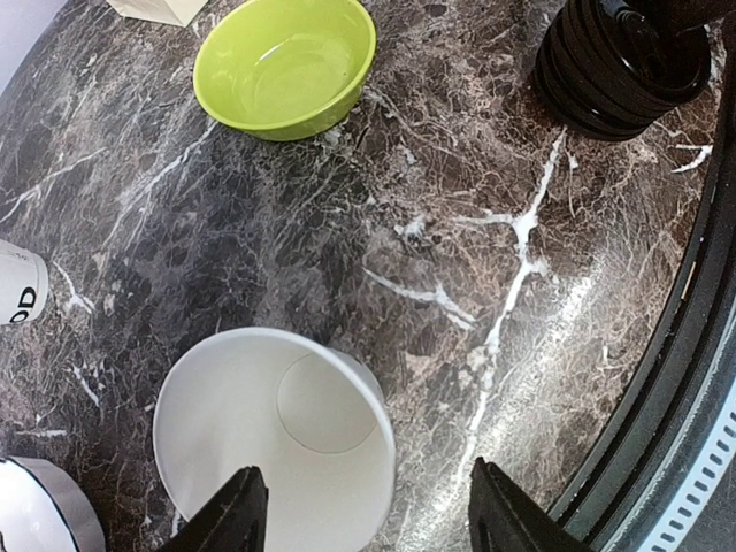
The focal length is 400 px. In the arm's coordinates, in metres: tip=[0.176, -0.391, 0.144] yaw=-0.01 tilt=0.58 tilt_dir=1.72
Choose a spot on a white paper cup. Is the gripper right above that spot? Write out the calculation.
White paper cup: at (24, 275)
Spot straight below the gripper: (389, 404)
Offset right in the image ≈ -0.281 m
Offset up in the image ≈ 0.082 m
Image right, in the arm's axes = (cos(yaw), sin(yaw)) = (cos(-0.01), sin(-0.01)) = (1.000, -0.010)
Image up, in the arm's axes = (-sin(yaw), cos(yaw)) = (0.010, 1.000)
Move = offset right × image right + offset up × image up = -0.281 × (1.000, -0.010) + 0.082 × (0.010, 1.000) = (-0.280, 0.085) m
Goal = tip + move = (0.176, -0.391) + (-0.280, 0.085) = (-0.104, -0.306) m
Length of the move = √((-0.280)² + 0.085²) = 0.293 m
Lined up (within 0.02 m)? 0.293 ≥ 0.02, so no
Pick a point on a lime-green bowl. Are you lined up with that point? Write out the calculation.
Lime-green bowl: at (282, 68)
Spot straight below the gripper: (389, 404)
Offset right in the image ≈ -0.065 m
Offset up in the image ≈ 0.220 m
Image right, in the arm's axes = (cos(yaw), sin(yaw)) = (cos(-0.01), sin(-0.01)) = (1.000, -0.010)
Image up, in the arm's axes = (-sin(yaw), cos(yaw)) = (0.010, 1.000)
Move = offset right × image right + offset up × image up = -0.065 × (1.000, -0.010) + 0.220 × (0.010, 1.000) = (-0.063, 0.221) m
Goal = tip + move = (0.176, -0.391) + (-0.063, 0.221) = (0.113, -0.170) m
Length of the move = √((-0.063)² + 0.221²) = 0.230 m
Lined up (within 0.02 m)? 0.230 ≥ 0.02, so no
